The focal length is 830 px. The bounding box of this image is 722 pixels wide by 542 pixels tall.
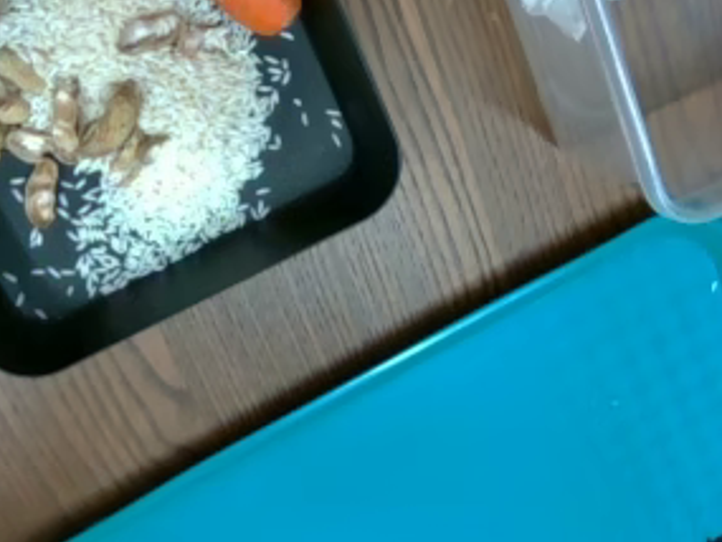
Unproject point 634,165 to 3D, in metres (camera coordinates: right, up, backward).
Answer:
(0.096, 0.037, -0.298)

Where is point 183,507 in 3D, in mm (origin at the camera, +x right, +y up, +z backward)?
(-86, -115, -393)

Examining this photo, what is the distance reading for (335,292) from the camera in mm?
383

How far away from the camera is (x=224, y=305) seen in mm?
371

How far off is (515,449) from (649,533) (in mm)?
103

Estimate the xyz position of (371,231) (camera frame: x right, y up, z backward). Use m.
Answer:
(0.004, 0.018, -0.378)

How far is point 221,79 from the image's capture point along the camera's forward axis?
1.107 ft

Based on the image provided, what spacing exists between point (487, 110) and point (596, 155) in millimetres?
52

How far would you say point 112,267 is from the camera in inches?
13.89

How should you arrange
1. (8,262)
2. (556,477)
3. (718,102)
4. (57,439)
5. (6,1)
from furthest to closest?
1. (556,477)
2. (718,102)
3. (57,439)
4. (8,262)
5. (6,1)

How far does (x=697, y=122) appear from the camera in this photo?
1.277ft

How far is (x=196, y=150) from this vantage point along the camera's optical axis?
0.343 m

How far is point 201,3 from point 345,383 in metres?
0.180

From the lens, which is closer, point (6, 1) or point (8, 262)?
point (6, 1)

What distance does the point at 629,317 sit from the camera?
0.421 m

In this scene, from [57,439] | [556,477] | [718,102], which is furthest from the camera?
[556,477]

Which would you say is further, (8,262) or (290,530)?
(290,530)

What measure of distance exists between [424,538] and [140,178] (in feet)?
0.772

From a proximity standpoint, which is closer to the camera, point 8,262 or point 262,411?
point 8,262

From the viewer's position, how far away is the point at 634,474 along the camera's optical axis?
0.450 metres

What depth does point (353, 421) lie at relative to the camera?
401 mm

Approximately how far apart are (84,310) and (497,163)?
0.648 ft

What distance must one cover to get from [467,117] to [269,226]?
0.333 feet
